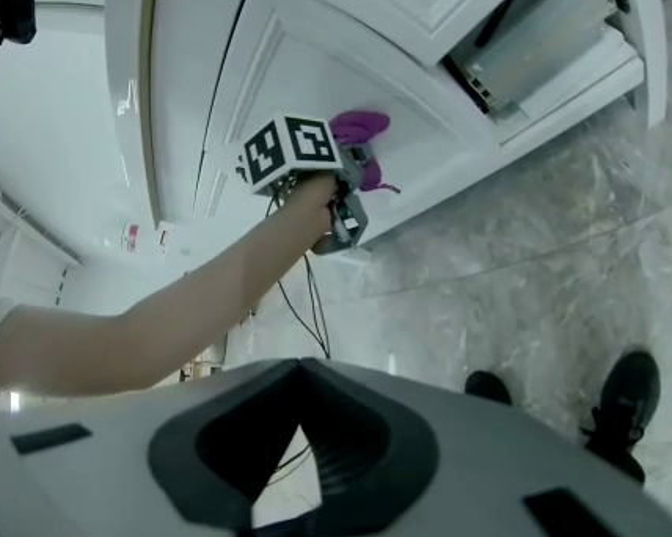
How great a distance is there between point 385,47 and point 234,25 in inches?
6.64

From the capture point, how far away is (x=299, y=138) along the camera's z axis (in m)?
0.209

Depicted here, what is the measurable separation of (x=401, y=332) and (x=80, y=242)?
12.002ft

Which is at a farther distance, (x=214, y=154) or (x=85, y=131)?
(x=85, y=131)

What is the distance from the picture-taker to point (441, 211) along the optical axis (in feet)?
2.218

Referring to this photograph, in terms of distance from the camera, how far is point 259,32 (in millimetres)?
171

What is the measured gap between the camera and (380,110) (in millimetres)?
294

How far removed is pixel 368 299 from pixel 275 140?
76.4cm

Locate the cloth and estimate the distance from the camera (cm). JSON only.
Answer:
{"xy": [361, 129], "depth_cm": 30.6}

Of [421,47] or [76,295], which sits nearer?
[421,47]

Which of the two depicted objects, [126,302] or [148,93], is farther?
[126,302]

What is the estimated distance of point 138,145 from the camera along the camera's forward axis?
261 mm

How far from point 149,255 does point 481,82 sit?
186.2cm

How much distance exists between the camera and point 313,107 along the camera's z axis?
283mm

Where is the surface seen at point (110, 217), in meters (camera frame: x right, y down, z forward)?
(-1.502, -0.309, 1.143)

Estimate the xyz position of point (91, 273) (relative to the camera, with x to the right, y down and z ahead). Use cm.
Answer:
(-403.6, 22.5, 276.0)

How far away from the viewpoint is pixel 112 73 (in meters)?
0.146

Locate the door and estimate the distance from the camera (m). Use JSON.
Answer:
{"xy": [245, 47], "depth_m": 0.185}

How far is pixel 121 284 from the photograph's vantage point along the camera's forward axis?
2.998 meters
